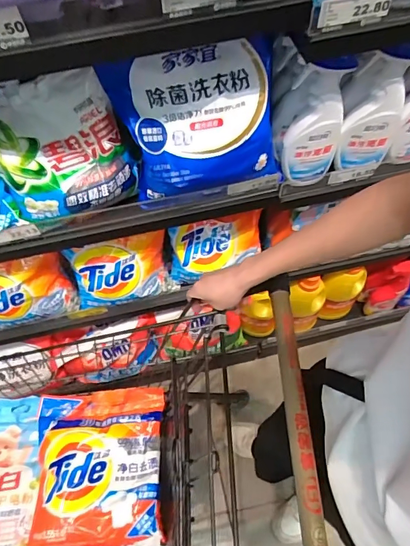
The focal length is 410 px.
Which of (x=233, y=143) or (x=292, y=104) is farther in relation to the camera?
(x=292, y=104)

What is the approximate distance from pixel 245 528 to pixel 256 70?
3.890 feet

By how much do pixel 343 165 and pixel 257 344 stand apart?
2.362 feet

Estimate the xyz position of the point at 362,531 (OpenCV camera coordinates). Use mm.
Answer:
(183, 301, 462)

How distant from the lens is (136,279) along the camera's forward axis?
90.3cm

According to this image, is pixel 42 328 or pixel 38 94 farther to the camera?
pixel 42 328

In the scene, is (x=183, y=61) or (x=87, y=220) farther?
(x=87, y=220)

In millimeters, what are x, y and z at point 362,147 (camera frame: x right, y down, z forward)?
(277, -220, 728)

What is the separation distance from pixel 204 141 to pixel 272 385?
0.99 metres

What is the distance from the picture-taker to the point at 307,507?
0.44 meters

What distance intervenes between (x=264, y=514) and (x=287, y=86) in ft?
3.74

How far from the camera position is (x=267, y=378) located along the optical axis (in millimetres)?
1393

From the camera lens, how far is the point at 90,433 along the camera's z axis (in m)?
0.79

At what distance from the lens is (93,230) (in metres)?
0.73

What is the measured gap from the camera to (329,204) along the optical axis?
862mm

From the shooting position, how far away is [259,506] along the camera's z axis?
1198 mm

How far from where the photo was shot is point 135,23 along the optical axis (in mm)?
455

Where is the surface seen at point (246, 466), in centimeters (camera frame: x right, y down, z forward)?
(12.8, 60.9, 125.0)

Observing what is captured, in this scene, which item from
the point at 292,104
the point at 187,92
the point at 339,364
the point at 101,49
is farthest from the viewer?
the point at 292,104

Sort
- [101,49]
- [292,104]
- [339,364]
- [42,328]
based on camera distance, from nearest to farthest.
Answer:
1. [101,49]
2. [339,364]
3. [292,104]
4. [42,328]

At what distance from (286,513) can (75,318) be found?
32.86 inches

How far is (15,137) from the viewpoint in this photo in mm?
625

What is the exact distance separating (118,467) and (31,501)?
18.3cm
